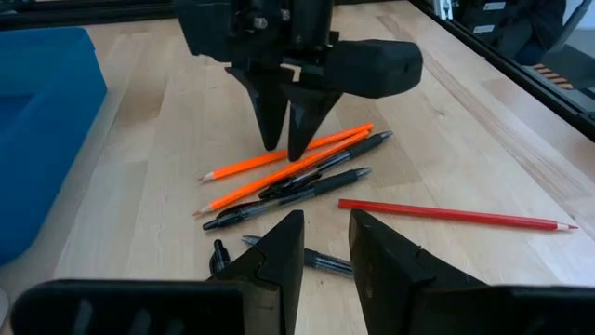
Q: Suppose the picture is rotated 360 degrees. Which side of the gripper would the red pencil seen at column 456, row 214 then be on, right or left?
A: Right.
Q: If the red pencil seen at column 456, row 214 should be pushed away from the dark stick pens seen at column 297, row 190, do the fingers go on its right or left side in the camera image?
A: Left.
